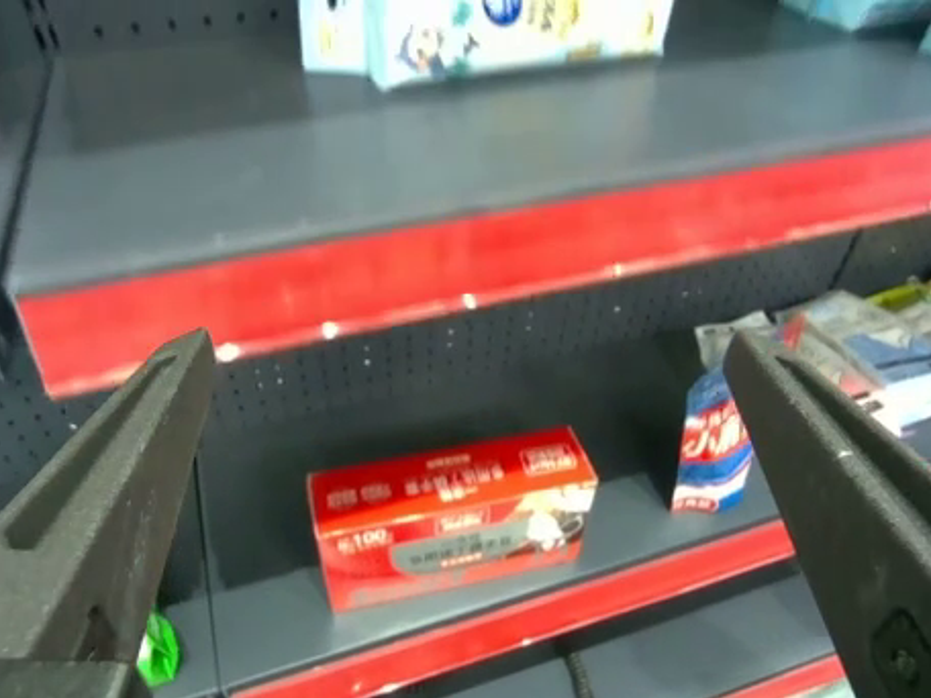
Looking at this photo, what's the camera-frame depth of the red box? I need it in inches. About 21.6 inches.
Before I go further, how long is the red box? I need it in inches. I'd say 9.4 inches.
